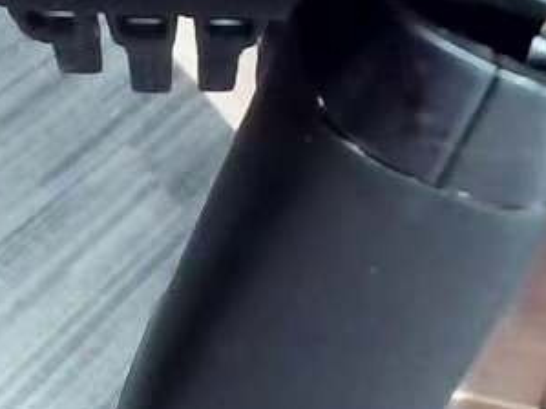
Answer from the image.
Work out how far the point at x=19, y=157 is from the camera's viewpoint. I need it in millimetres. Depth: 545 millimetres.
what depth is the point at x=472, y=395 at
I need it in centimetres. Around 71.4 centimetres.
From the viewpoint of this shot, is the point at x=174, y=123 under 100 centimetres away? yes
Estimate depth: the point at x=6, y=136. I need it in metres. Maybe 0.541 metres.
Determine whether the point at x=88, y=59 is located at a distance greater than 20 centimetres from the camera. no
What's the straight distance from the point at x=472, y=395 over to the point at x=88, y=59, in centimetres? ~70.2 centimetres
